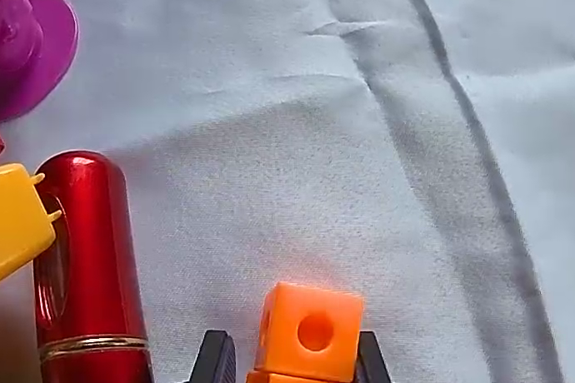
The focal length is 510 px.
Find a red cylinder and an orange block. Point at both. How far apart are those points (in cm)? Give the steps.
Red cylinder: pixel (88, 302), depth ≈ 10.3 cm
Orange block: pixel (310, 328), depth ≈ 11.1 cm
Difference in the image plane ≈ 4.8 cm
Depth difference = 11.1 - 10.3 = 0.8 cm
Straight-line distance = √(difference in the image plane² + depth difference²) = √(4.8² + 0.8²) = 4.9 cm
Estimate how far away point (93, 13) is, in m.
0.158
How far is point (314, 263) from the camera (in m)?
0.134
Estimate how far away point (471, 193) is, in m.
0.143
